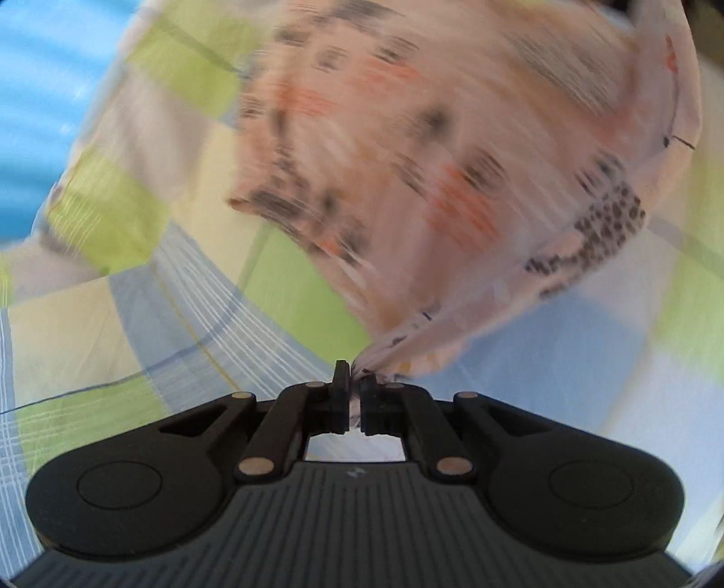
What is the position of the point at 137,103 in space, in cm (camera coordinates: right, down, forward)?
(-29.7, -24.8, 33.1)

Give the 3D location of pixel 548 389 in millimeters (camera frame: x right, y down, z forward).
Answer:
(126, 68, 184)

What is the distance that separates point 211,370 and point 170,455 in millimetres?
250

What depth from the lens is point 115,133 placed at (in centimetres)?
33.3

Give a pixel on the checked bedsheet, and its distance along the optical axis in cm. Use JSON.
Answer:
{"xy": [150, 326], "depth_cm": 30.7}

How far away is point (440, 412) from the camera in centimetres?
8.1

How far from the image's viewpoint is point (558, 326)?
0.603 feet

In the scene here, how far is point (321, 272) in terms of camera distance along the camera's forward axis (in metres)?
0.268

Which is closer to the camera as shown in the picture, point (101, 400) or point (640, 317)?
point (640, 317)

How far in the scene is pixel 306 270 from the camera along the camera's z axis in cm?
28.1

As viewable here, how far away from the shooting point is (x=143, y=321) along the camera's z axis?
1.014 ft

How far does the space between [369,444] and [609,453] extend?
0.203 metres

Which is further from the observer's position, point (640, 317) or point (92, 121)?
point (92, 121)

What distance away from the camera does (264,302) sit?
0.301m

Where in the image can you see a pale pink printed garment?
(453,158)

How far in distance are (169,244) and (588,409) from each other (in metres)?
0.464

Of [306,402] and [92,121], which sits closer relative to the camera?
[306,402]

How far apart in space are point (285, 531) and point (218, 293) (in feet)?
1.043

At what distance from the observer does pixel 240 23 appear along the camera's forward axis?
0.352m
